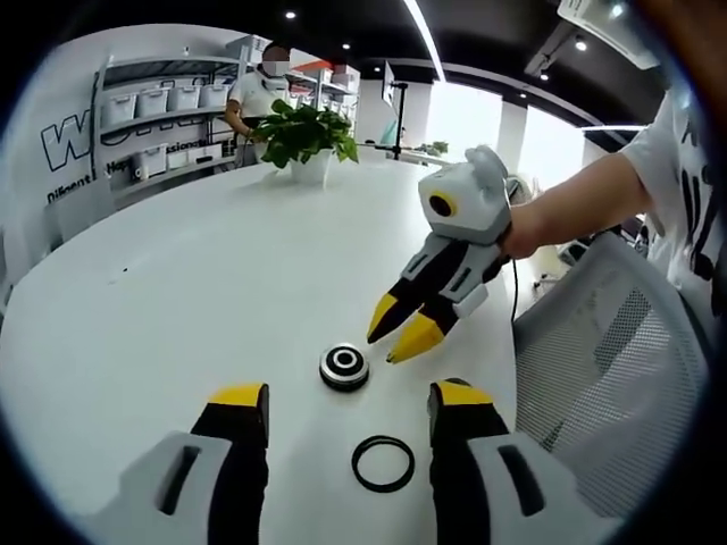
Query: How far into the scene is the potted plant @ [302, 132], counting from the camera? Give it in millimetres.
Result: It's about 636 mm away.
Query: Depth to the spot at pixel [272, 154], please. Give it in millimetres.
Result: Looks like 683 mm.
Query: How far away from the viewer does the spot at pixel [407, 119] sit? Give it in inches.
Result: Looks like 169.4 in.
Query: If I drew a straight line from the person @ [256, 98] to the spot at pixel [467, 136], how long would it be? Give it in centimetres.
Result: Best guess: 440.1 cm.
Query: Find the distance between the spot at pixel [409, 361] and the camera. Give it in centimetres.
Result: It's about 22.1 cm away.
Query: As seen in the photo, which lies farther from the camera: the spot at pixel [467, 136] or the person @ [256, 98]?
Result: The spot at pixel [467, 136], I'd say.
